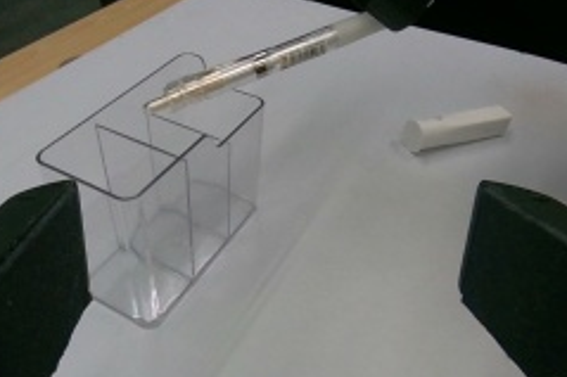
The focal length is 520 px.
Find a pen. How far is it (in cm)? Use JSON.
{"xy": [271, 60], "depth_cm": 23.3}
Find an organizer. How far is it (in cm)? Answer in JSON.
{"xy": [143, 231], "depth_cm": 24.4}
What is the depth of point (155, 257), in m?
0.264
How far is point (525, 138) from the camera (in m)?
0.432
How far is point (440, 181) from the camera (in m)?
0.393
